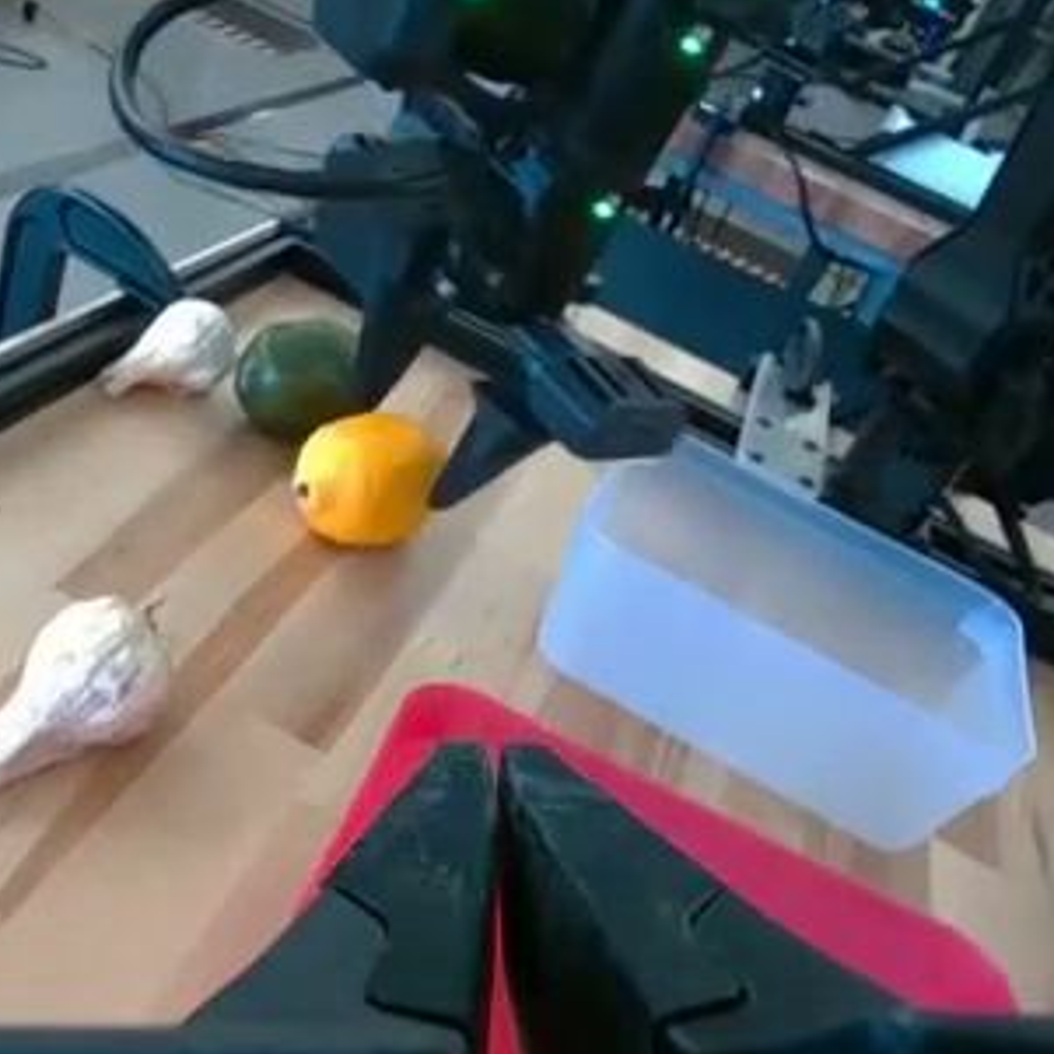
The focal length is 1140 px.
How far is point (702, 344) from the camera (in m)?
1.50
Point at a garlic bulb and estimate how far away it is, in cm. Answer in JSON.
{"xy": [92, 688], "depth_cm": 32.9}
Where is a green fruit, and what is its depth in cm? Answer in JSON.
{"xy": [295, 365], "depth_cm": 50.5}
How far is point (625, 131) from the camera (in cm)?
36.7
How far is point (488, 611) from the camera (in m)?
0.48
